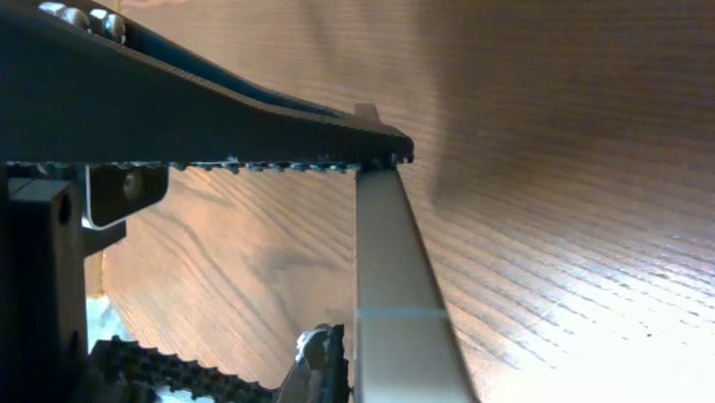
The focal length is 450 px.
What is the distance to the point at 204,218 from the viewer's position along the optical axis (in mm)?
432

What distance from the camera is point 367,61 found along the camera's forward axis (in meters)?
0.26

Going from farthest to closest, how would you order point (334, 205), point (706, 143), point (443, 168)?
point (334, 205), point (443, 168), point (706, 143)

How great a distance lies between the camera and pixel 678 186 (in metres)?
0.15

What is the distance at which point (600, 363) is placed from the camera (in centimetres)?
16.7

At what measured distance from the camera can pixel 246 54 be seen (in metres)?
0.37

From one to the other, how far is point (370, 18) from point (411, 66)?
47 mm

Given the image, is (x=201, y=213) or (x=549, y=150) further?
(x=201, y=213)

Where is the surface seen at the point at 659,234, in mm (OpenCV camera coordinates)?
(103, 11, 152)

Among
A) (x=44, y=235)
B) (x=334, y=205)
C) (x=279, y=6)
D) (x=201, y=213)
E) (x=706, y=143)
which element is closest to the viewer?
(x=44, y=235)

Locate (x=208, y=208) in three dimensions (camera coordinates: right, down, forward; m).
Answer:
(-0.142, 0.006, 0.424)

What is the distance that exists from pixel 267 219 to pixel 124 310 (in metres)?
0.43

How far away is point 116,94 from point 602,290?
6.73 inches

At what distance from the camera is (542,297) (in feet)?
0.60

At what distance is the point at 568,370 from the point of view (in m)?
0.18

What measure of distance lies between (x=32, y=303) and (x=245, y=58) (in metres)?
0.31

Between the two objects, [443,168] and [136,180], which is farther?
[443,168]

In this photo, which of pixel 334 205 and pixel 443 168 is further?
pixel 334 205

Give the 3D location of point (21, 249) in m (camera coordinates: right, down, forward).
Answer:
(-0.071, 0.010, 0.093)

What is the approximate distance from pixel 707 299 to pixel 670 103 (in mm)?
65

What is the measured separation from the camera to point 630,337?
15.9cm

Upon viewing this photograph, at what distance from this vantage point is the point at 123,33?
0.08 meters

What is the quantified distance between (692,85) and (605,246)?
2.39 inches
